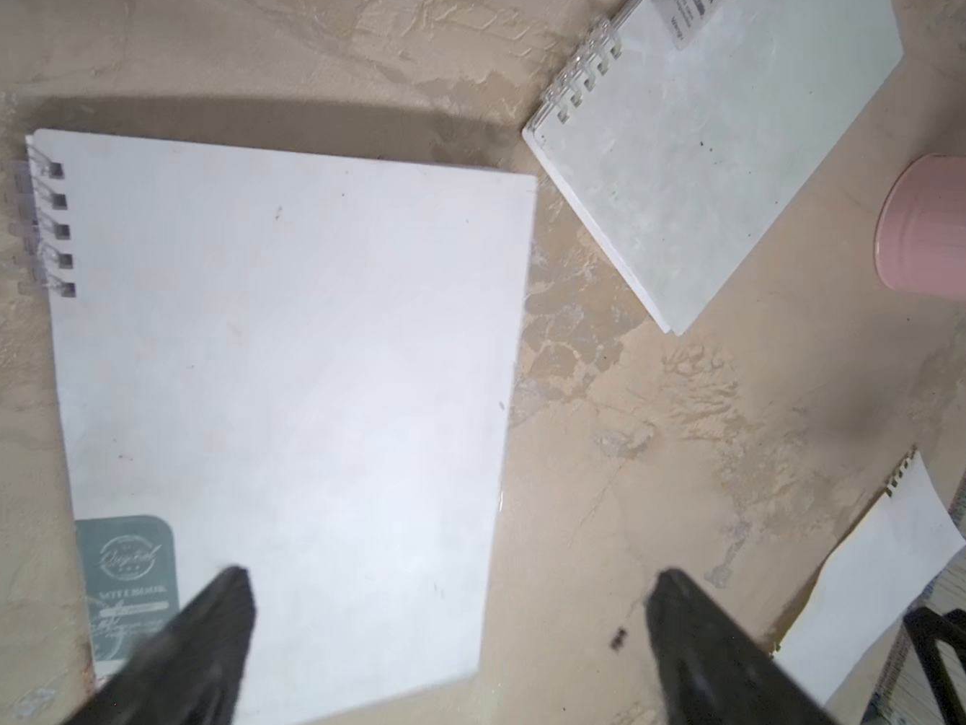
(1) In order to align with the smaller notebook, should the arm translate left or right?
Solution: right
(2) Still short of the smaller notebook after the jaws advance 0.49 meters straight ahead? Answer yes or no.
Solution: no
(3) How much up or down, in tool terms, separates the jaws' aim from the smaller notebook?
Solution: up 0.059 meters
